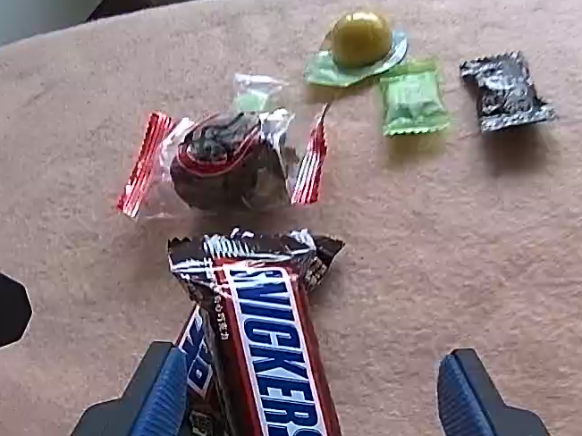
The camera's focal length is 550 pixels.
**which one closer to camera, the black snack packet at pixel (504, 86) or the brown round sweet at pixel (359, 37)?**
the black snack packet

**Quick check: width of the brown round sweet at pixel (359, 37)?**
~0.028 m

